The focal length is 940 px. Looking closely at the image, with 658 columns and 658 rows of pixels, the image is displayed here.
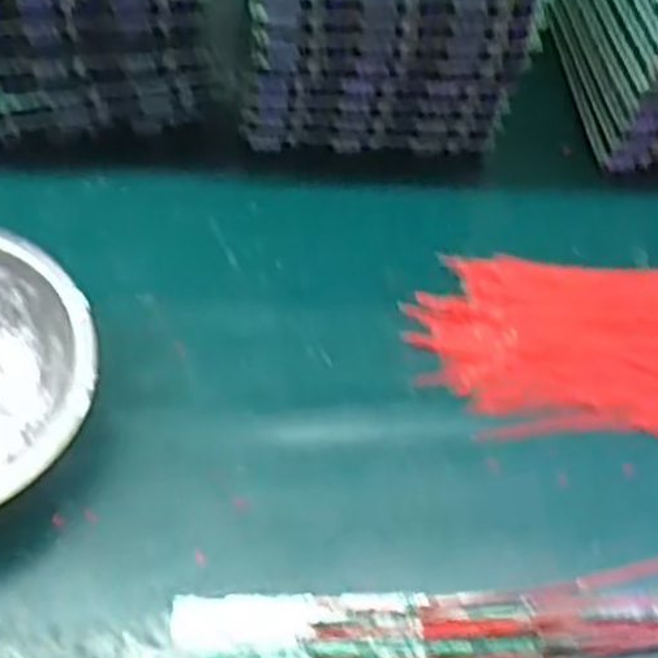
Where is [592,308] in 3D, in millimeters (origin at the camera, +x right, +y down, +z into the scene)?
(118, -9, 421)

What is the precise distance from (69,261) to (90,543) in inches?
5.07

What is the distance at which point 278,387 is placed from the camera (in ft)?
1.279

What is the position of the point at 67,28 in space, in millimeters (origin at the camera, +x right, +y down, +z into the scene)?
(-116, -133, 411)

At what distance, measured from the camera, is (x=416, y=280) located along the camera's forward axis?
16.76 inches

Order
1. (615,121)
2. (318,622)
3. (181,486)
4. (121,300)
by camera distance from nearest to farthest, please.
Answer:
(318,622) < (181,486) < (121,300) < (615,121)

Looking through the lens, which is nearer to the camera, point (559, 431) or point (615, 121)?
point (559, 431)

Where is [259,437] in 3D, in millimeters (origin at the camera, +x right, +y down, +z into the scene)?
(-28, 43, 376)

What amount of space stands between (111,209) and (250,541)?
0.175 metres

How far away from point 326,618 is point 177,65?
256 millimetres

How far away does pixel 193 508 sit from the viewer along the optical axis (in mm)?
356

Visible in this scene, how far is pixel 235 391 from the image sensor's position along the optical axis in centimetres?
38.6

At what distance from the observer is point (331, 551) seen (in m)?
0.353

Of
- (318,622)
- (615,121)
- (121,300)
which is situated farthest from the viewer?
(615,121)

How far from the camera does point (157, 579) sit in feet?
1.122

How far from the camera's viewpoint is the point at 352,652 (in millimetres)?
322

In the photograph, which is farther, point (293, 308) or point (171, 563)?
point (293, 308)

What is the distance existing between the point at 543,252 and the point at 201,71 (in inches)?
7.20

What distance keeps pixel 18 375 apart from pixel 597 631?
245 mm

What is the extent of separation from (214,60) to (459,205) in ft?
0.447

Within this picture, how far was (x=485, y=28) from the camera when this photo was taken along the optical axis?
403 mm

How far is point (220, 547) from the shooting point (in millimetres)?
348

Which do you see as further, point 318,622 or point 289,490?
point 289,490
